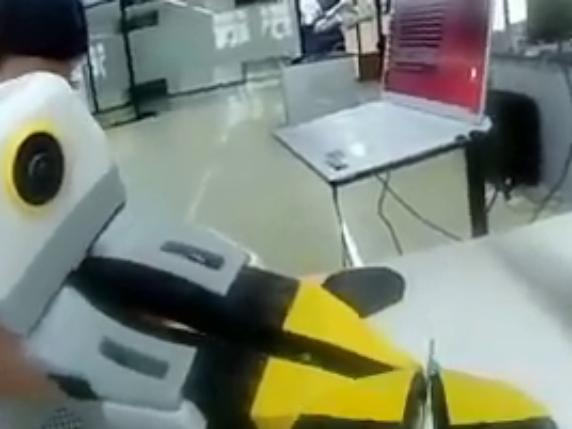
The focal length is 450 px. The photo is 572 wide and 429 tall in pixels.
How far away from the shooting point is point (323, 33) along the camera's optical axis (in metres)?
4.558

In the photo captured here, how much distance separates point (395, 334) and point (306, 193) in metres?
2.694

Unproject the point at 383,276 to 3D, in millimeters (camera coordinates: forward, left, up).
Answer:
(484, -104, -68)

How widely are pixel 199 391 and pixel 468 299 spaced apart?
14.91 inches

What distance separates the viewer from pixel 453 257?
1.707 feet

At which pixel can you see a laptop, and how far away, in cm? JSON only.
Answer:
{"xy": [372, 137], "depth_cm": 69.0}

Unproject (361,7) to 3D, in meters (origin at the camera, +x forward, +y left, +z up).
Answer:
(4.247, -0.701, 2.118)

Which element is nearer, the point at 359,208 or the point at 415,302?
the point at 415,302

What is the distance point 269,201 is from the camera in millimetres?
3085

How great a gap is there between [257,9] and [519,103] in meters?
4.279

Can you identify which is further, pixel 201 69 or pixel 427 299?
pixel 201 69

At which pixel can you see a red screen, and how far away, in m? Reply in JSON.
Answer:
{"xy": [440, 41], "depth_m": 0.672}

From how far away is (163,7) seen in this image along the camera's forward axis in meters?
5.323

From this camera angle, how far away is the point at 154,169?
424.0cm

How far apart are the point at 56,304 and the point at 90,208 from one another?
3.8 centimetres

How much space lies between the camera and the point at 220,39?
5.575 metres

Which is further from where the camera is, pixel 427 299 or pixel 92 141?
pixel 427 299

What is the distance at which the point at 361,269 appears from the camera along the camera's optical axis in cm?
49.2

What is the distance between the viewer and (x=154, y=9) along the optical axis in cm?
531.7
